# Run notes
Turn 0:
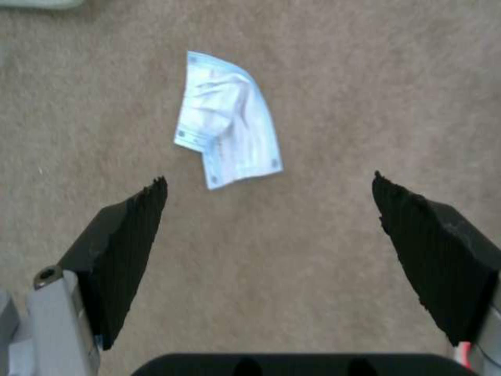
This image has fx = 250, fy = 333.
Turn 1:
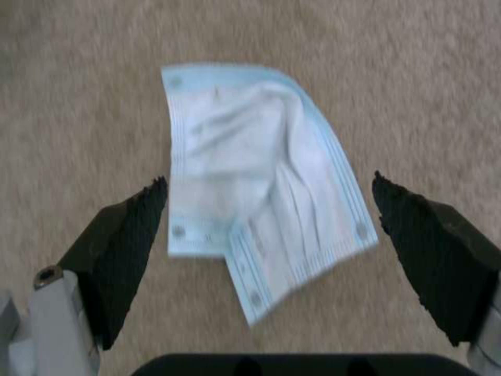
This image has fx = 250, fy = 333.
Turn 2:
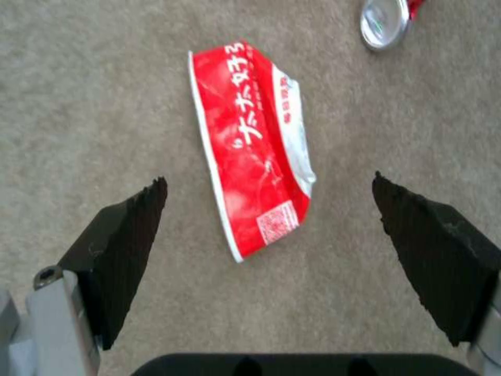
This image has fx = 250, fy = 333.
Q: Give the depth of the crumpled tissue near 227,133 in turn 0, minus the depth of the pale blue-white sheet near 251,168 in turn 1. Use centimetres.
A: 15.1
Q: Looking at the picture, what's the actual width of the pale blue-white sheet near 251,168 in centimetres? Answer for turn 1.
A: 10.1
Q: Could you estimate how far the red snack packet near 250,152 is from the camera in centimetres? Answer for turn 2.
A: 23.9
